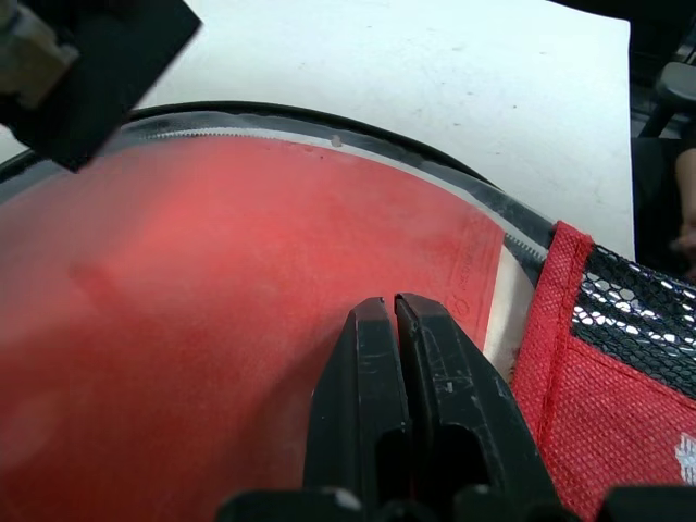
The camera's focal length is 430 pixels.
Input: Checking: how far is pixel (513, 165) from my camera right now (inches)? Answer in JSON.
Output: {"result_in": 7.9}
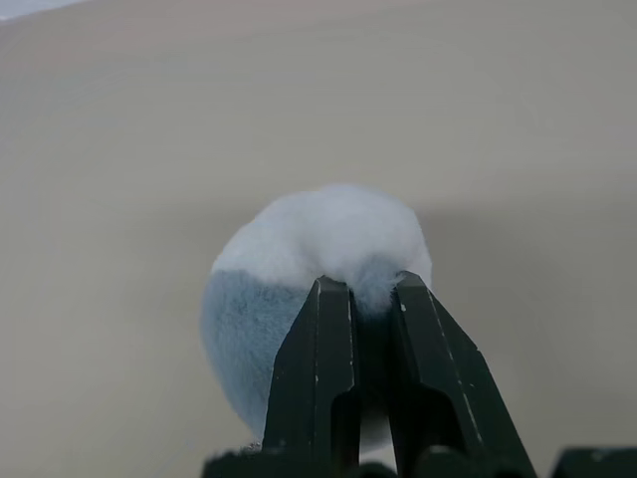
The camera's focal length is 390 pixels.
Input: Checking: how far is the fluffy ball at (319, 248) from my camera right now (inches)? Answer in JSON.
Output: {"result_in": 3.7}
